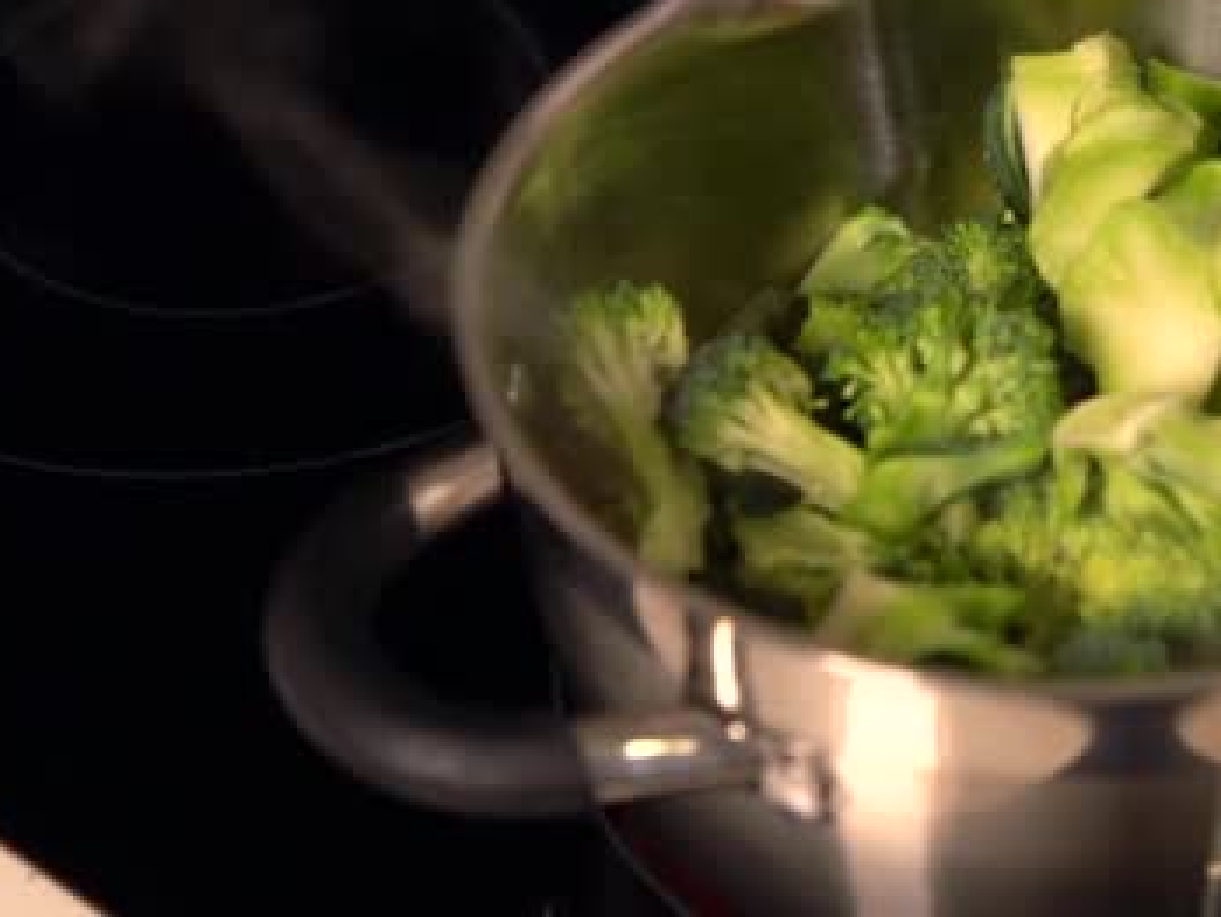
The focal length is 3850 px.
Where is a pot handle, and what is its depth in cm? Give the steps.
Pixel: (439, 726)
Edge pixels: (281, 565), (750, 782)
Span in the image = √((750 − 281)² + (782 − 565)²) = 517 px
True span ≈ 7.8 cm
Depth = focal length × true span / span in the image = 3850 × 7.8 / 517 = 58.1 cm
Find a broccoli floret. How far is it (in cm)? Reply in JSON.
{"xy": [1152, 575], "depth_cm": 60.8}
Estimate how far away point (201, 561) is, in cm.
69.0
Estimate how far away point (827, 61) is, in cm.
69.3
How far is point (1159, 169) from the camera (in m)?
0.66
